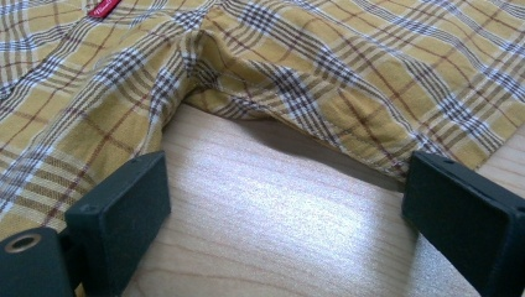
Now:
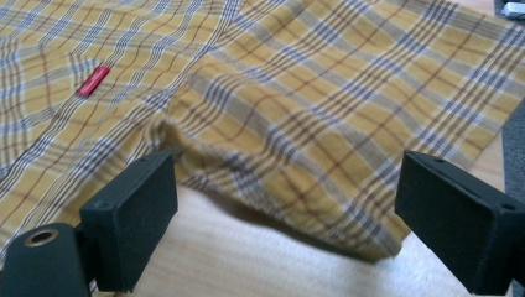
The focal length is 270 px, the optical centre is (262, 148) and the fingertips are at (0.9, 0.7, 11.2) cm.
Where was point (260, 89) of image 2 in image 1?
[308, 13]
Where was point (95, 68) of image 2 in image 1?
out of view
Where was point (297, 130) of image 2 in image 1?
[353, 55]
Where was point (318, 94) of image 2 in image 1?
[368, 26]
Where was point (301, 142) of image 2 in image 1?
[357, 68]
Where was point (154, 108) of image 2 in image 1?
[184, 26]
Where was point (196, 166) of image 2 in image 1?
[236, 89]
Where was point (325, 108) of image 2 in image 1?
[378, 38]
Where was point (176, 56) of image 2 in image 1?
out of view
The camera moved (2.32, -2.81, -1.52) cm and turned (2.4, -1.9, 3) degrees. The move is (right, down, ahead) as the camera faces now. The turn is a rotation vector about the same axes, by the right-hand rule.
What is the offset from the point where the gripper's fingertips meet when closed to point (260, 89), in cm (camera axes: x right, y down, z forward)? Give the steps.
Match in image 1: (308, 13)
Lens distortion: small
Without the rotation = (308, 13) rotated by (-2.4, 1.9, -3) degrees = (309, 24)
Shift in y = 24 - 89 = -65 px
Pixels from centre = 24 - 148 = -124 px
Depth = (focal length * move down - pixels from centre * move ahead) / shift = (270 * (-2.81) - (-124) * (-1.52)) / (-65) = (-758.7 - 188.48) / (-65) = -947.18 / (-65) = 14.6 cm
Right of the camera = (x - centre x) * depth / focal length = (260 - 262) * 14.6 / 270 = -0.1 cm
Down from the camera = (y - centre y) * depth / focal length = (89 - 148) * 14.6 / 270 = -3.2 cm
Offset = (right, down, depth) - fingertips = (-0.1, -3.2, 14.6) - (0.9, 0.7, 11.2) = (-1.0, -3.9, 3.4) cm
Would the fingertips close on that exact spot? no
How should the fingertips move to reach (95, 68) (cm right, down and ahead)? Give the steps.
Match in image 1: out of view, so can't triangulate
Depth ~ 17.8 cm
Right of the camera = (x - centre x) * depth / focal length = (95 - 262) * 17.8 / 270 = -11.0 cm
Down from the camera = (y - centre y) * depth / focal length = (68 - 148) * 17.8 / 270 = -5.3 cm
Offset = (right, down, depth) - fingertips = (-11.0, -5.3, 17.8) - (0.9, 0.7, 11.2) = (-11.9, -6.0, 6.6) cm
Would the fingertips close on that exact spot? no
